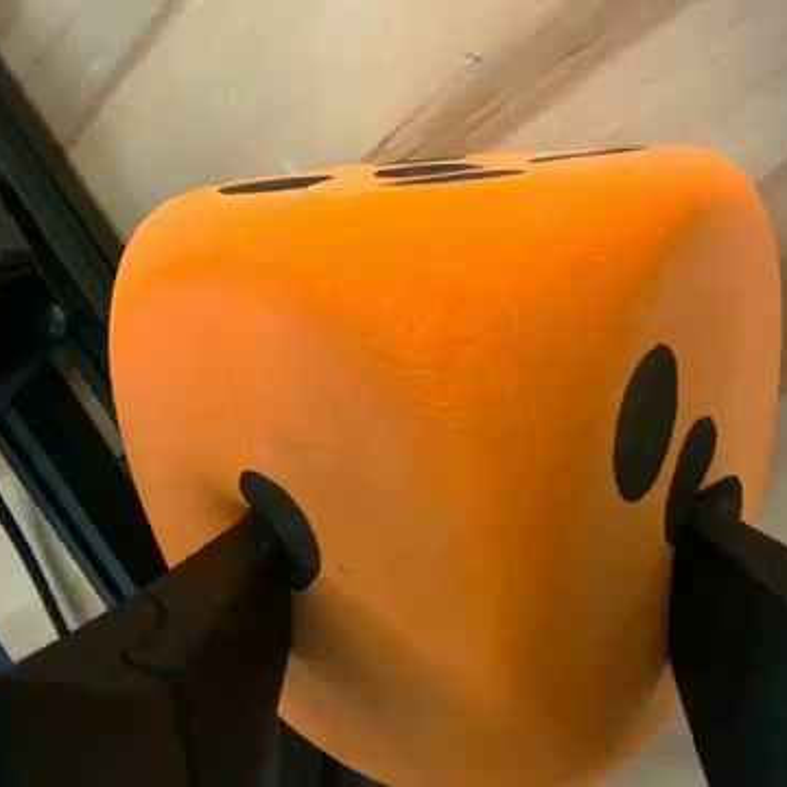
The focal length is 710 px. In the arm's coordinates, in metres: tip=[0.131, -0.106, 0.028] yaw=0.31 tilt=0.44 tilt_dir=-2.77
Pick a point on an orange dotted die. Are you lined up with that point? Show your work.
Orange dotted die: pixel (438, 414)
Where the gripper would land: (467, 523)
Gap right in the picture ≈ 0.008 m, ignoring height (the point only appears left of the landing spot because of the viewpoint)
Gap up in the picture ≈ 0.032 m
Picture right, in the arm's axes = (cos(yaw), sin(yaw)) = (cos(0.31), sin(0.31)) = (0.952, 0.305)
Picture up, in the arm's axes = (-sin(yaw), cos(yaw)) = (-0.305, 0.952)
Move = gap right × picture right + gap up × picture up = 0.008 × (0.952, 0.305) + 0.032 × (-0.305, 0.952) = (-0.002, 0.033) m
New position = tip + move = (0.131, -0.106) + (-0.002, 0.033) = (0.129, -0.073) m
Distance to move = √((-0.002)² + 0.033²) = 0.033 m
Lined up (within 0.02 m)? 0.033 ≥ 0.02, so no
